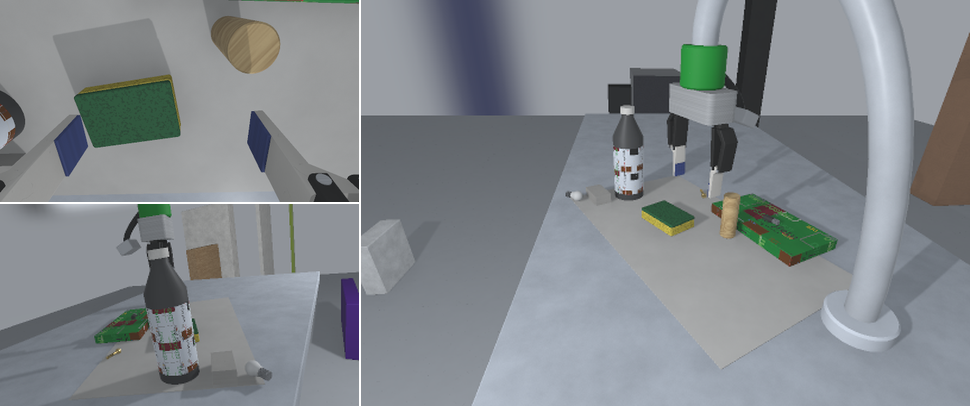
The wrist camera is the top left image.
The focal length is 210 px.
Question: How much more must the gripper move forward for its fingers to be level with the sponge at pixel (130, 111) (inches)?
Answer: 2.7 in

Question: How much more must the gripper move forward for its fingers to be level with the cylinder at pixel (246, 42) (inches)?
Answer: 0.4 in

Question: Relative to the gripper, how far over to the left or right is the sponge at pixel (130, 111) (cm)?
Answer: left 4.0 cm

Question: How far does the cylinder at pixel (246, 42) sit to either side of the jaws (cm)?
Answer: right 4.5 cm

